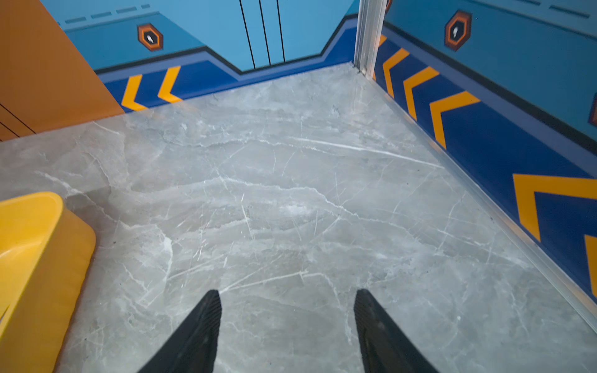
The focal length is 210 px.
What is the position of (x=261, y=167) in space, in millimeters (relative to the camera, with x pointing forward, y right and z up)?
(322, -49, 21)

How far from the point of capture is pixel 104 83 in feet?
1.460

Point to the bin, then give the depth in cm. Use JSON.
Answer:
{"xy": [48, 258], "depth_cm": 19.7}

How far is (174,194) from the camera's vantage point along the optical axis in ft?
1.007

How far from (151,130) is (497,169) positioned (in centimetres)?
57.8

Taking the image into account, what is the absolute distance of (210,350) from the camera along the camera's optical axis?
0.068 metres

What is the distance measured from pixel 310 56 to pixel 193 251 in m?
0.471

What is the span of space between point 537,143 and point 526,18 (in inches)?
5.00

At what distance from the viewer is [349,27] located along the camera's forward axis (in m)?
0.483

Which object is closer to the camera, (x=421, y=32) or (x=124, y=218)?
(x=124, y=218)

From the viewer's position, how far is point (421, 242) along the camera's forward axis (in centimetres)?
22.8

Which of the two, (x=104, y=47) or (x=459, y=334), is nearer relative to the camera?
(x=459, y=334)

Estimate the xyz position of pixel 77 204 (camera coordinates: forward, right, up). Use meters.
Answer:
(0.314, -0.323, -0.032)

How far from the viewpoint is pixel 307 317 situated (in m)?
0.198

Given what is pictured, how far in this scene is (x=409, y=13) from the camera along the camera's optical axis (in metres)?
0.371

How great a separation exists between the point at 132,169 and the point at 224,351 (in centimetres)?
30.7

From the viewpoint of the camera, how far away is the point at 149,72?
0.451 meters

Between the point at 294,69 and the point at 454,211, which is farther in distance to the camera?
the point at 294,69
